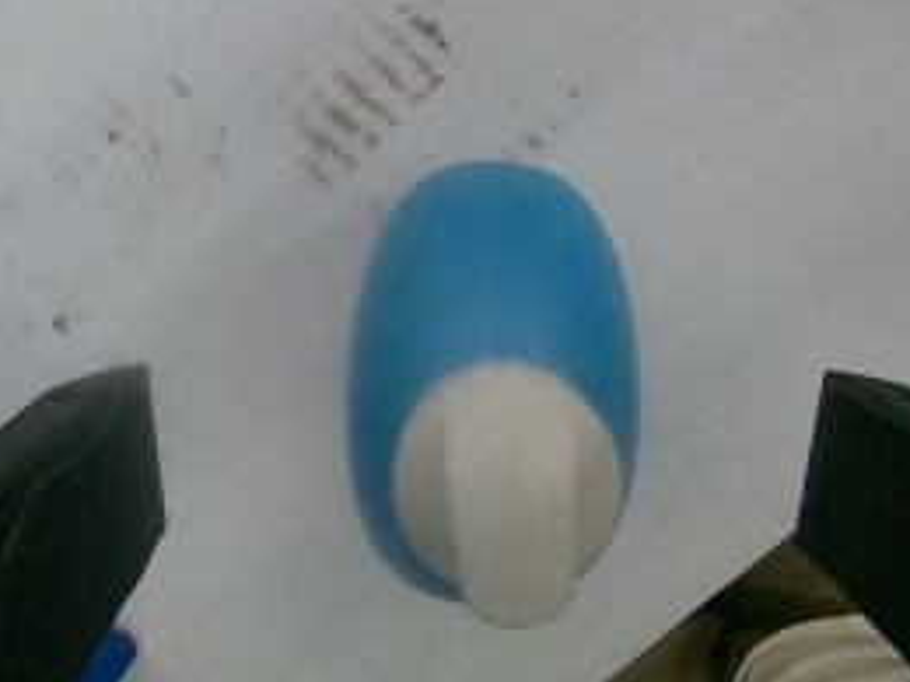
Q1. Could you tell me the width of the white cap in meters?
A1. 0.032 m.

